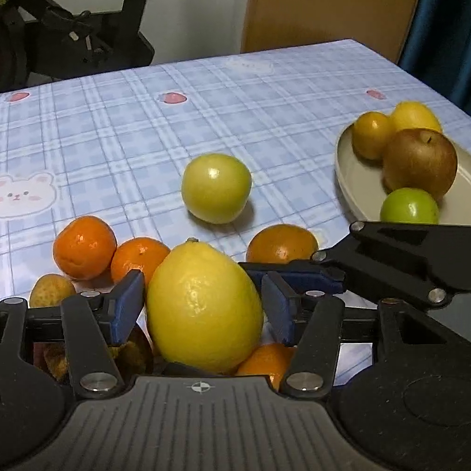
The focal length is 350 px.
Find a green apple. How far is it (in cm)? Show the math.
Location: (216, 187)
Endpoints: (207, 223), (223, 153)
Size in the image = √((223 - 207)² + (223 - 153)²) = 72 px
Actual size ≈ 4.3 cm
Depth = focal length · actual size / size in the image = 350 · 4.3 / 72 = 20.9 cm
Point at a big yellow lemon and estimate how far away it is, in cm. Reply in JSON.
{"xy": [204, 308], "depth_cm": 12.6}
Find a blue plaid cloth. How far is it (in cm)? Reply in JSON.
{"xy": [68, 140], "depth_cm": 28.3}
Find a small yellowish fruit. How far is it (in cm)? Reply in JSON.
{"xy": [51, 291], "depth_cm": 15.3}
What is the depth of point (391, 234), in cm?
14.7
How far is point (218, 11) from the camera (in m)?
1.066
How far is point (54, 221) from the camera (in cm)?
22.0
